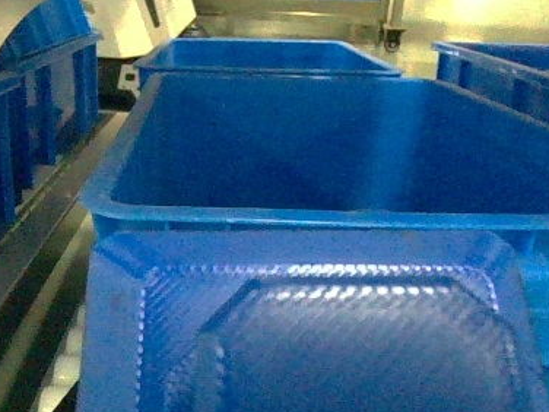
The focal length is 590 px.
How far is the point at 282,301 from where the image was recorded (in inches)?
2.86

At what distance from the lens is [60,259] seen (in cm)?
57.3

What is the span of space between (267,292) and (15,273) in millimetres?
475

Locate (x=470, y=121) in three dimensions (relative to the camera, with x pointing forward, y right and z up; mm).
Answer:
(575, 184, 79)

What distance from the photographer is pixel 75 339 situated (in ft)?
1.481

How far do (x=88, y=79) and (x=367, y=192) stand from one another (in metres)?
0.527

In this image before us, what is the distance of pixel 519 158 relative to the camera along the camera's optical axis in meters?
0.491

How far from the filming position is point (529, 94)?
77.1 cm

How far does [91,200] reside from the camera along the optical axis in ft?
0.861

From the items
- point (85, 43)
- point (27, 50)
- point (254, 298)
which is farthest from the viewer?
point (85, 43)

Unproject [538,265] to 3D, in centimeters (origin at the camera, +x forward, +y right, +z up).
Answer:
(26.7, 11.5, -2.6)

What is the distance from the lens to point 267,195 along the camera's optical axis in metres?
0.690

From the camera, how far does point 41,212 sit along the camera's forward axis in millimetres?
619

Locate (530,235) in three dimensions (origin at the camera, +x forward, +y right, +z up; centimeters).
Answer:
(26.8, 11.2, -1.3)

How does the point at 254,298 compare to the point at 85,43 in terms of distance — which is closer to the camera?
the point at 254,298

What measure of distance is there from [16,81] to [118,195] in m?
0.372

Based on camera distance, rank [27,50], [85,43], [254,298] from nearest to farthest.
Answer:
1. [254,298]
2. [27,50]
3. [85,43]

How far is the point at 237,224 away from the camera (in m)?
0.255

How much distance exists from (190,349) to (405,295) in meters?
0.027

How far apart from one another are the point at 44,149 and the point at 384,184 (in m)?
0.442
